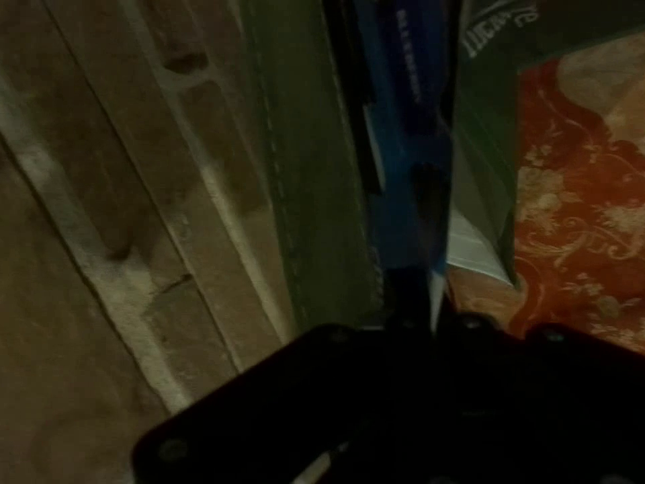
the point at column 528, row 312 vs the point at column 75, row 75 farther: point at column 528, row 312
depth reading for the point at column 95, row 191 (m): 0.410
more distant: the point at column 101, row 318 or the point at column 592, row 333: point at column 592, row 333
